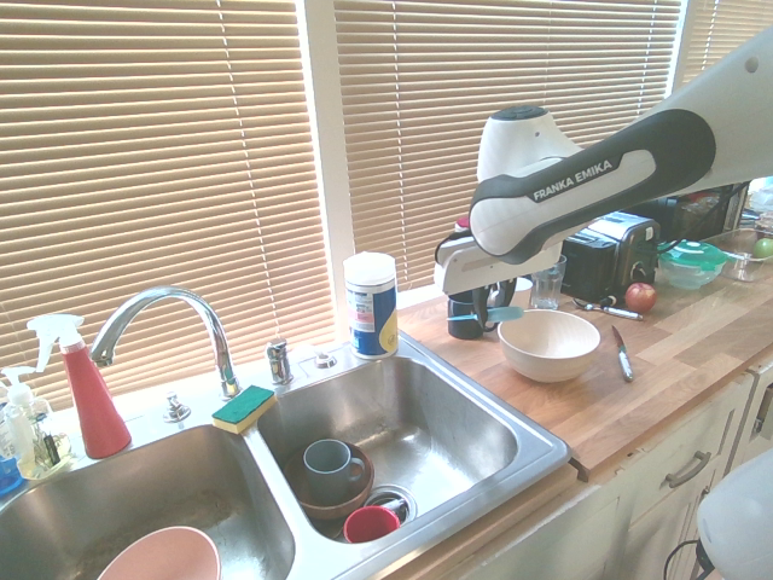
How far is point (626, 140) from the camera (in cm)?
40.0
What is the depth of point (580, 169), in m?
0.435
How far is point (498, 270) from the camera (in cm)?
72.5
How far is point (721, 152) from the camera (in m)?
0.368
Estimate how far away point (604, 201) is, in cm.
43.0
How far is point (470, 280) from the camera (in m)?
0.720
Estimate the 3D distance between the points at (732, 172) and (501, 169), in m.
0.265
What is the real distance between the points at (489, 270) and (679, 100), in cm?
36.7
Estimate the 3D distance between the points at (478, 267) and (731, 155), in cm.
37.2
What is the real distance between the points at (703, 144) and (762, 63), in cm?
6.1
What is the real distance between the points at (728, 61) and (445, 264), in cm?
39.5
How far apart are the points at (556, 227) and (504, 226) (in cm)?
5.7
